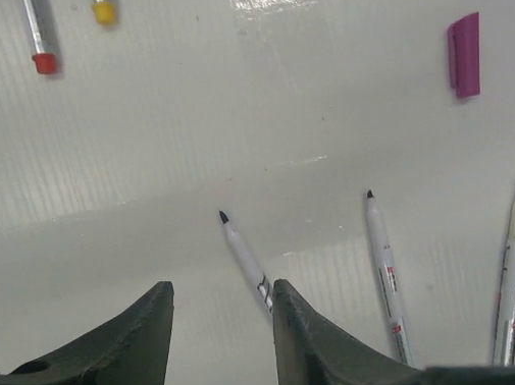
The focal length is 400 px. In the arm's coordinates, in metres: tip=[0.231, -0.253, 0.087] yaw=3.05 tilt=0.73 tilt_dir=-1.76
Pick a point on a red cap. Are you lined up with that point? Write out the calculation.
Red cap: pixel (46, 60)
Going straight down, the gripper lands at: (216, 253)
Gap right in the picture ≈ -0.082 m
Gap up in the picture ≈ 0.097 m
Picture right, in the arm's axes = (cos(yaw), sin(yaw)) = (cos(3.05), sin(3.05)) = (-0.996, 0.091)
Picture up, in the arm's axes = (-sin(yaw), cos(yaw)) = (-0.091, -0.996)
Move = gap right × picture right + gap up × picture up = -0.082 × (-0.996, 0.091) + 0.097 × (-0.091, -0.996) = (0.073, -0.104) m
Goal = tip + move = (0.231, -0.253) + (0.073, -0.104) = (0.304, -0.357) m
Length of the move = √(0.073² + (-0.104)²) = 0.127 m
Lined up (within 0.02 m)? 0.127 ≥ 0.02, so no
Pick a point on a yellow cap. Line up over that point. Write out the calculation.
Yellow cap: pixel (104, 9)
Going straight down, the gripper lands at: (216, 253)
Gap right in the picture ≈ -0.054 m
Gap up in the picture ≈ 0.122 m
Picture right, in the arm's axes = (cos(yaw), sin(yaw)) = (cos(3.05), sin(3.05)) = (-0.996, 0.091)
Picture up, in the arm's axes = (-sin(yaw), cos(yaw)) = (-0.091, -0.996)
Move = gap right × picture right + gap up × picture up = -0.054 × (-0.996, 0.091) + 0.122 × (-0.091, -0.996) = (0.043, -0.126) m
Goal = tip + move = (0.231, -0.253) + (0.043, -0.126) = (0.274, -0.379) m
Length of the move = √(0.043² + (-0.126)²) = 0.133 m
Lined up to begin with (within 0.02 m)? 0.133 ≥ 0.02, so no
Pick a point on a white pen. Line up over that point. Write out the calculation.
White pen: pixel (383, 258)
Going straight down, the gripper lands at: (216, 253)
Gap right in the picture ≈ 0.093 m
Gap up in the picture ≈ -0.004 m
Picture right, in the arm's axes = (cos(yaw), sin(yaw)) = (cos(3.05), sin(3.05)) = (-0.996, 0.091)
Picture up, in the arm's axes = (-sin(yaw), cos(yaw)) = (-0.091, -0.996)
Move = gap right × picture right + gap up × picture up = 0.093 × (-0.996, 0.091) + (-0.004) × (-0.091, -0.996) = (-0.092, 0.012) m
Goal = tip + move = (0.231, -0.253) + (-0.092, 0.012) = (0.139, -0.241) m
Length of the move = √((-0.092)² + 0.012²) = 0.093 m
Lined up to begin with (within 0.02 m)? 0.093 ≥ 0.02, so no
